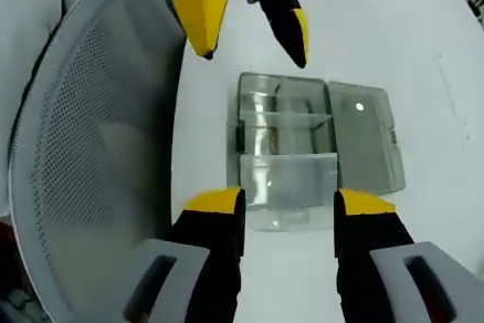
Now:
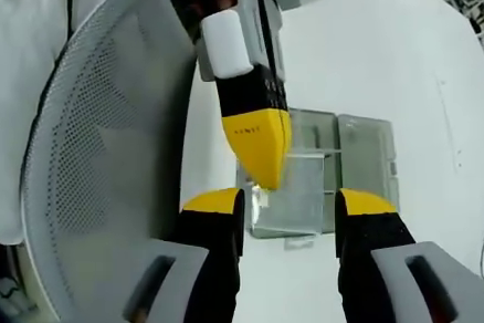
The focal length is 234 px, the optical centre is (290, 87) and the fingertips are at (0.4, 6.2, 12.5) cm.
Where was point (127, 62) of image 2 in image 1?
[117, 40]
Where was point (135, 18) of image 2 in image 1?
[122, 1]
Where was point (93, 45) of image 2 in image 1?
[85, 21]
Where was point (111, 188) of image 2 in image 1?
[101, 177]
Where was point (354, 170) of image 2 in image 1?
[349, 139]
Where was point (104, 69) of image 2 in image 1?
[96, 43]
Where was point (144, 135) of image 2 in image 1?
[134, 116]
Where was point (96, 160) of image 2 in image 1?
[86, 143]
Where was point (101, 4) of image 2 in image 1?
out of view
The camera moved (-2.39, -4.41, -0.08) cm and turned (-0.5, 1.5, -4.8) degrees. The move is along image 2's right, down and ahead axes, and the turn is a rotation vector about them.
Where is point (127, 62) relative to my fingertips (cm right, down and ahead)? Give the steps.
In image 1: (117, 40)
Lens distortion: too large to triangulate
Depth ~ 20.0 cm
Right of the camera ~ -16.9 cm
Down from the camera ~ -2.6 cm
Offset = (right, down, depth) - fingertips = (-16.9, -2.6, 20.0) - (0.4, 6.2, 12.5) = (-17.3, -8.8, 7.5) cm
Between the fingers? no
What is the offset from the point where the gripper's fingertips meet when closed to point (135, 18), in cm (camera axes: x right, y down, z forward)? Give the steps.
In image 1: (122, 1)
Lens distortion: too large to triangulate
Depth ~ 19.5 cm
Right of the camera ~ -16.0 cm
Down from the camera ~ -7.1 cm
Offset = (right, down, depth) - fingertips = (-16.0, -7.1, 19.5) - (0.4, 6.2, 12.5) = (-16.4, -13.3, 7.0) cm
Between the fingers? no
